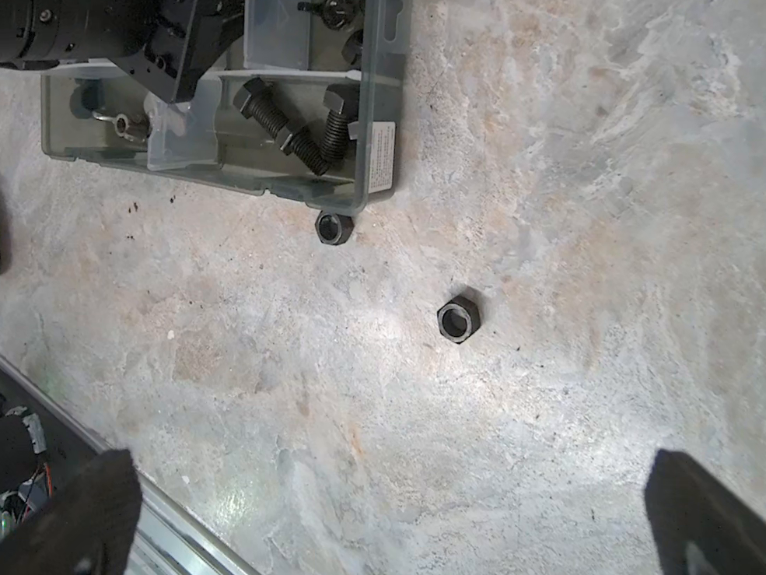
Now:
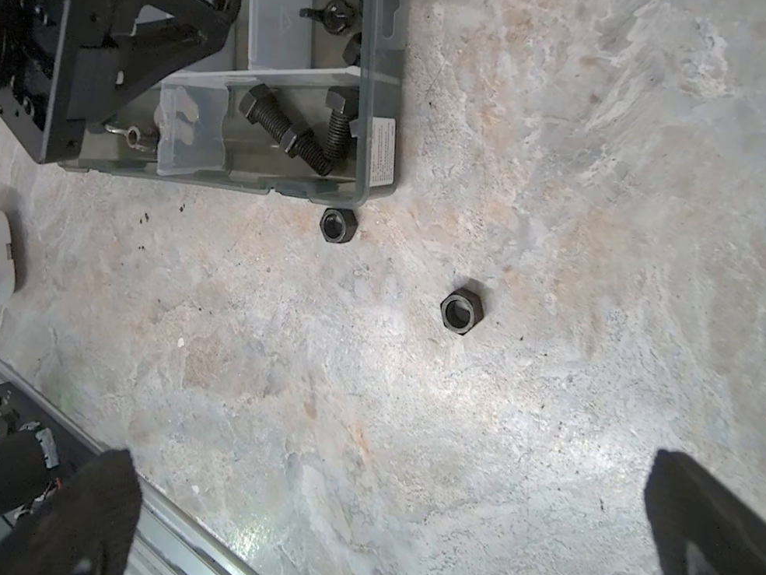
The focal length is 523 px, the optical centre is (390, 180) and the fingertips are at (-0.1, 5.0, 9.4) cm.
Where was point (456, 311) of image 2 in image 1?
[453, 320]
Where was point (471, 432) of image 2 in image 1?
[464, 438]
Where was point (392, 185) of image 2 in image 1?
[390, 189]
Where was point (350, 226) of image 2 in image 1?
[346, 228]
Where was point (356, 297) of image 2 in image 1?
[351, 299]
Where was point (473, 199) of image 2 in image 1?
[473, 207]
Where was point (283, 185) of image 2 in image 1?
[278, 187]
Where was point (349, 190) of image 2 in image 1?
[346, 193]
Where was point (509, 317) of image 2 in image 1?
[506, 327]
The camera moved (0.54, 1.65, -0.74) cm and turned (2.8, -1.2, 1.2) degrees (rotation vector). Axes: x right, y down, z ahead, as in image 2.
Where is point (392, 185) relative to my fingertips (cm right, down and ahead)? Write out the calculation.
In image 1: (390, 189)
Lens distortion: small
With the camera's turn undone = (390, 189) rotated by (-2.8, 1.2, -1.2) degrees = (401, 214)
Disparity in y = 214 - 185 = 29 px
Pixels from centre = 214 - 180 = 34 px
Depth = (focal length * move down - pixels from centre * move ahead) / disparity = (523 * 1.65 - 34 * (-0.74)) / 29 = (862.95 - (-25.16)) / 29 = 888.11 / 29 = 30.6 cm
Right of the camera = (x - centre x) * depth / focal length = (392 - 390) * 30.6 / 523 = 0.1 cm
Down from the camera = (y - centre y) * depth / focal length = (185 - 180) * 30.6 / 523 = 0.3 cm
Offset = (right, down, depth) - fingertips = (0.1, 0.3, 30.6) - (-0.1, 5.0, 9.4) = (0.2, -4.7, 21.2) cm
Between the fingers? no
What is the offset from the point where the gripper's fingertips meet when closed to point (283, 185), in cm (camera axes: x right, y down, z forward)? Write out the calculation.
In image 1: (278, 187)
Lens distortion: small
With the camera's turn undone = (278, 187) rotated by (-2.8, 1.2, -1.2) degrees = (290, 215)
Disparity in y = 215 - 185 = 30 px
Pixels from centre = 215 - 180 = 35 px
Depth = (focal length * move down - pixels from centre * move ahead) / disparity = (523 * 1.65 - 35 * (-0.74)) / 30 = (862.95 - (-25.9)) / 30 = 888.85 / 30 = 29.6 cm
Right of the camera = (x - centre x) * depth / focal length = (283 - 390) * 29.6 / 523 = -6.1 cm
Down from the camera = (y - centre y) * depth / focal length = (185 - 180) * 29.6 / 523 = 0.3 cm
Offset = (right, down, depth) - fingertips = (-6.1, 0.3, 29.6) - (-0.1, 5.0, 9.4) = (-6.0, -4.7, 20.2) cm
Between the fingers? no
